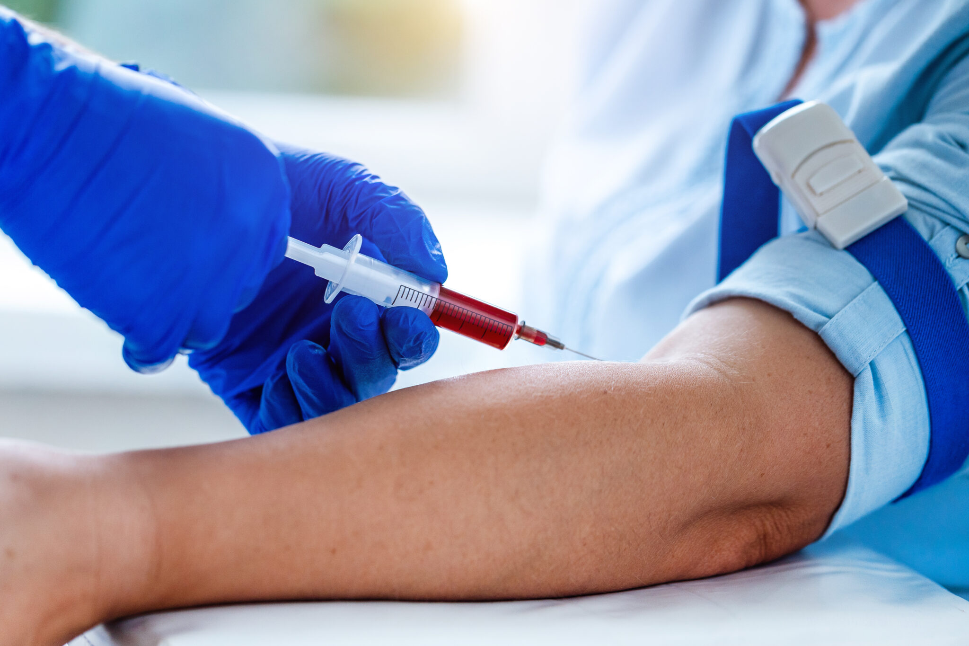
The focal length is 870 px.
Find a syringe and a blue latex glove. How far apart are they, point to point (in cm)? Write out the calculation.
Syringe: at (417, 296), depth ≈ 30.6 cm
Blue latex glove: at (311, 331), depth ≈ 32.9 cm
Gap across the image ≈ 4.4 cm
Depth gap = 32.9 - 30.6 = 2.3 cm
Total distance = √(gap across the image² + depth gap²) = √(4.4² + 2.3²) = 5.0 cm
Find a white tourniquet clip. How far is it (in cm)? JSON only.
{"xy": [828, 174], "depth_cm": 30.5}
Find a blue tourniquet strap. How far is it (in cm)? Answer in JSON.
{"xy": [746, 193], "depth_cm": 35.1}
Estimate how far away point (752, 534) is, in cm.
29.5
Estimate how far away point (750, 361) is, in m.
0.29
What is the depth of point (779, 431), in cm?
28.0
